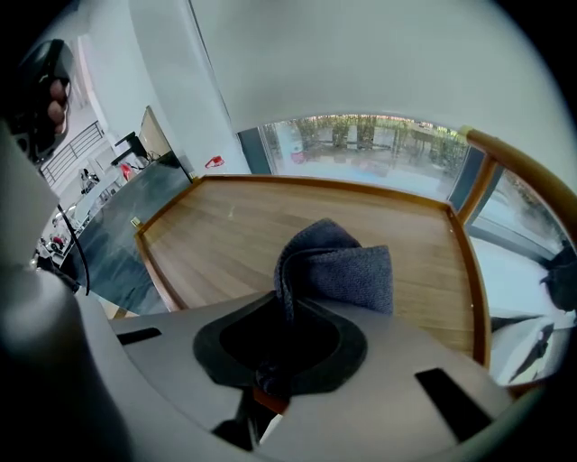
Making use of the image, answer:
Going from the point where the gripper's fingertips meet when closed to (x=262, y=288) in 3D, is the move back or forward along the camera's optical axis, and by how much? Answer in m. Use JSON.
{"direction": "forward", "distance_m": 0.035}

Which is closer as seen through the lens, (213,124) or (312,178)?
(312,178)

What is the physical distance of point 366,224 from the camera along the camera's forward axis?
0.173 meters

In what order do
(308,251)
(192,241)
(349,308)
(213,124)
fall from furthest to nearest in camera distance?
(213,124), (192,241), (308,251), (349,308)

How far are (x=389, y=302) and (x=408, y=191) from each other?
200mm

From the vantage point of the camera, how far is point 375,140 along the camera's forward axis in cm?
54.5

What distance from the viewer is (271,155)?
692 millimetres

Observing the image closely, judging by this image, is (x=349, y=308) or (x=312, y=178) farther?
(x=312, y=178)

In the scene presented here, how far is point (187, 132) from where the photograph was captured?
340 mm

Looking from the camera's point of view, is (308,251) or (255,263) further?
(255,263)

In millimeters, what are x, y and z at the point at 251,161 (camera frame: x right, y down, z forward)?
(-170, -313, 595)

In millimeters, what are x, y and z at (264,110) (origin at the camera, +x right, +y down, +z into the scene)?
(-74, -372, 352)

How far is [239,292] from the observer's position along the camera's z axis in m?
0.141

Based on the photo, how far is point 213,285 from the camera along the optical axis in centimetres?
15.1

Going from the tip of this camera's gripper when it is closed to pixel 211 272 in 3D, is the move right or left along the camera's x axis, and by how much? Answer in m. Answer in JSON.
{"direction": "left", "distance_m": 0.097}

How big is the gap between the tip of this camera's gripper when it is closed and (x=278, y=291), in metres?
0.013

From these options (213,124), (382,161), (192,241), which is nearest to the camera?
(192,241)

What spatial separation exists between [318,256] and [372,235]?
0.344 feet

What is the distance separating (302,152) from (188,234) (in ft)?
2.611

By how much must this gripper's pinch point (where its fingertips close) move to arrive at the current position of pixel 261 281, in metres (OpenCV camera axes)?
(-0.024, 0.009, 0.041)

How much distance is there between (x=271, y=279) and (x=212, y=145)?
0.543 metres

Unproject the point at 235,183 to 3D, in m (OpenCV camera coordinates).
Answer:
(-0.137, -0.115, 0.337)

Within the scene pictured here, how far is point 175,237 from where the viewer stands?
0.232 meters

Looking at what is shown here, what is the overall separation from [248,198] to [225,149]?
0.380 metres

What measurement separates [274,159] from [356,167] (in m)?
0.470

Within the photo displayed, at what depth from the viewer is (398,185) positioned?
0.598m

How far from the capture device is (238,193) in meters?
0.298
